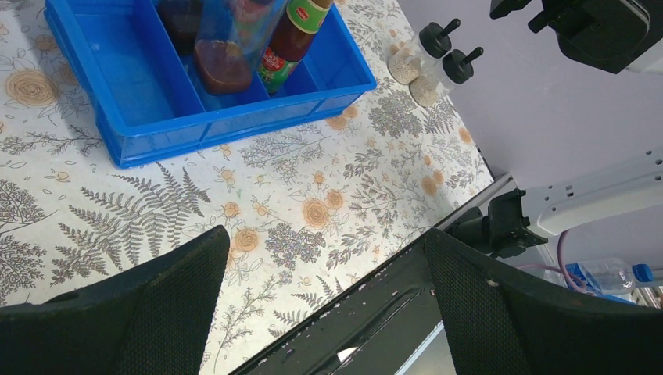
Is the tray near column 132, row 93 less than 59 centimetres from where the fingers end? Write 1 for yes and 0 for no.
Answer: 1
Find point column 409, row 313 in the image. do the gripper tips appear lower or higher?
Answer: higher
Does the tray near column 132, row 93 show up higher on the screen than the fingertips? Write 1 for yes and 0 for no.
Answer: 1
